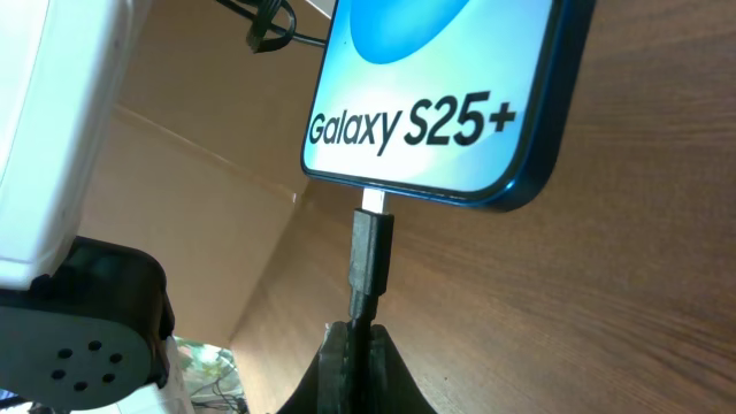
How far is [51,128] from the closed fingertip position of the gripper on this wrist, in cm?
18.5

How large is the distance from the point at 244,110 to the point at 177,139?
0.497 feet

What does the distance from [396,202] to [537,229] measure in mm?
248

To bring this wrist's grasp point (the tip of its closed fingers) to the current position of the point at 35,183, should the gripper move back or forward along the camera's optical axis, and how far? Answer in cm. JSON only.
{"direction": "forward", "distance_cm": 8.6}

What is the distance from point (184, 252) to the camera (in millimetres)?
825

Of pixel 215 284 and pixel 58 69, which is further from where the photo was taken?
pixel 215 284

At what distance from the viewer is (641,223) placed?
29.0cm

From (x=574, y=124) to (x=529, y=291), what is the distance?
177 millimetres

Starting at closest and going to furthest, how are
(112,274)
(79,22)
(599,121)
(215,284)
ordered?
1. (79,22)
2. (112,274)
3. (599,121)
4. (215,284)

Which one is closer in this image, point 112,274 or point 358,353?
point 358,353

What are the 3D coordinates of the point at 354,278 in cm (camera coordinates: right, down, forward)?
(-0.2, 1.7, 8.9)

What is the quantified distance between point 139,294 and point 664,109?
16.90 inches

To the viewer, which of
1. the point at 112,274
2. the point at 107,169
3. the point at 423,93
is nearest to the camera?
the point at 423,93

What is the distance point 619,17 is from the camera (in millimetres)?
394

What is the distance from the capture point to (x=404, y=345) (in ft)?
1.426

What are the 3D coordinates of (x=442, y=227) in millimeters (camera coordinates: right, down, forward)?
(98, 27, 471)

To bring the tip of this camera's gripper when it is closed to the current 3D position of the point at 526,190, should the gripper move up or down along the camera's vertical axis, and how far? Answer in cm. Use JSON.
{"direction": "up", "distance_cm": 3.7}

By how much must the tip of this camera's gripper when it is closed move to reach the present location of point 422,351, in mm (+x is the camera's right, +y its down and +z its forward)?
(64, 125, 314)

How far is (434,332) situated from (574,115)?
0.273m

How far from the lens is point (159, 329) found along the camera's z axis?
26.7cm

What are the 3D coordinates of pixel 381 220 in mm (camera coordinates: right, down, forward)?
(4, 3, 84)

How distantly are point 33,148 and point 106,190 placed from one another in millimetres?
670

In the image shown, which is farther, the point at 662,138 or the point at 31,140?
the point at 662,138

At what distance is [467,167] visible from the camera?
60 millimetres

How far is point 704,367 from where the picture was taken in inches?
8.97

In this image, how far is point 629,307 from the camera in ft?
0.892

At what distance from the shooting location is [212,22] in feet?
2.504
